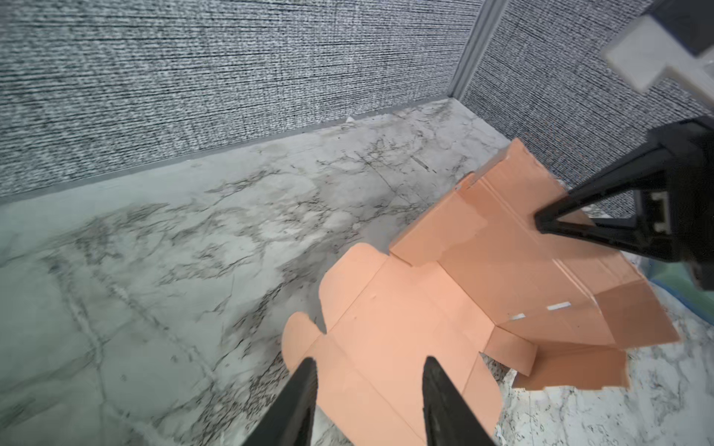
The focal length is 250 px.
What is the distance between the camera and the box at pixel (444, 309), in cm? Answer: 28.4 centimetres
Length of the straight line joining point (603, 422) and the box at pixel (444, 309), in cm? Answer: 20.1 centimetres
Pick the farther one: point (547, 39) or point (158, 396). Answer: point (547, 39)
Is point (603, 422) at a shallower depth than point (180, 62)? Answer: yes
I'd like the distance from the camera to point (582, 355). Answer in cm. Answer: 24.0 centimetres
depth from camera for point (128, 225)
Answer in cm. Answer: 27.6 centimetres
Judging from the image, how far is point (128, 225) from point (547, 39), in cm? Answer: 79.7 centimetres
